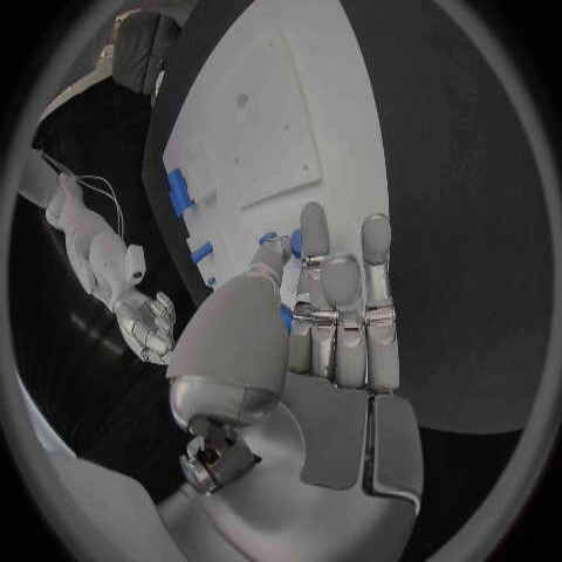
(1) What's the depth to pixel (211, 176)? Reply in plain English.
Solution: Pixel (211, 176) is at a depth of 18.4 cm.
(2) Find the distance between pixel (313, 189) and the camera. Reply in plain English.
Solution: Pixel (313, 189) appears at a camera distance of 12.5 cm.
(3) Which one is more in the foreground, pixel (283, 183) or pixel (200, 163)? Reply in plain English.
Solution: In this photo, of pixel (283, 183) and pixel (200, 163), the one closer to the camera is pixel (283, 183).
(4) Who's farther from the camera here, pixel (230, 177) or pixel (408, 300)? Reply in plain English.
Solution: Out of pixel (230, 177) and pixel (408, 300), the one further from the camera is pixel (230, 177).
